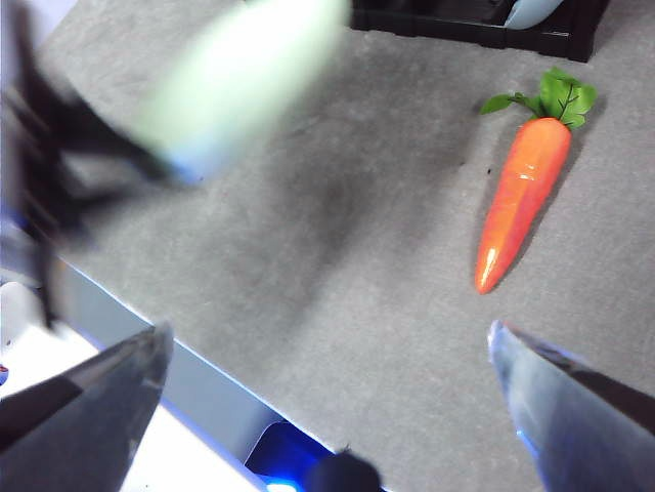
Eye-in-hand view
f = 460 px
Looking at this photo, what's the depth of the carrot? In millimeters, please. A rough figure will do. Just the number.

337

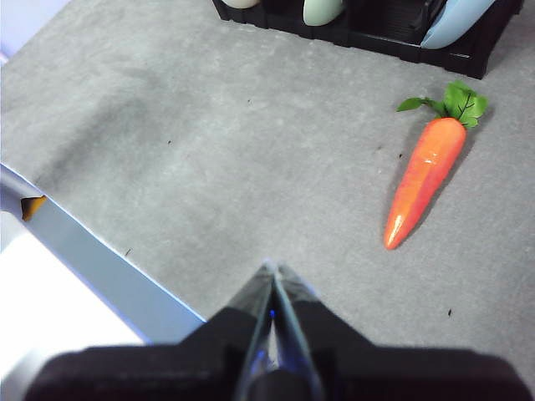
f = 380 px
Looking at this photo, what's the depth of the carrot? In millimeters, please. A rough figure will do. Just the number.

357

